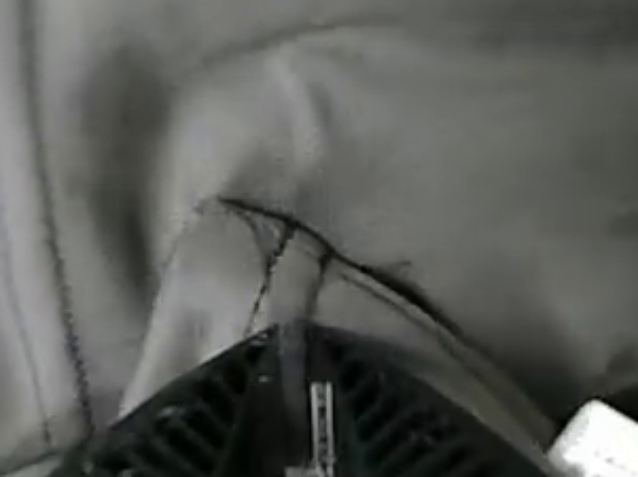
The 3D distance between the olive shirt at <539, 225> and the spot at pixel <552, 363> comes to two centimetres.
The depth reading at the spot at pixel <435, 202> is thirteen centimetres.
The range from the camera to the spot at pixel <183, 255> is fourteen centimetres.
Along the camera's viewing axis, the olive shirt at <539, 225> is thirteen centimetres out.
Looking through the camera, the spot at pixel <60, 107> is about thirteen centimetres away.
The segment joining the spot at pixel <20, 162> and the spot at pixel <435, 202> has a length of six centimetres.
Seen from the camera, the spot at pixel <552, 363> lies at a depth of fourteen centimetres.
